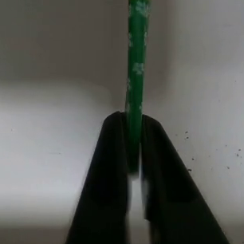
> Tell me how far into the scene pixel (237, 111) sits, measured from the camera. Roughly is fine. Say it as you would aloud.
Fifteen centimetres
> Pixel (65, 88) and pixel (63, 209): distance? Roughly is fine. Say it as you would aloud.
Eight centimetres
> is pixel (44, 128) closer than 30 centimetres to the camera
Yep
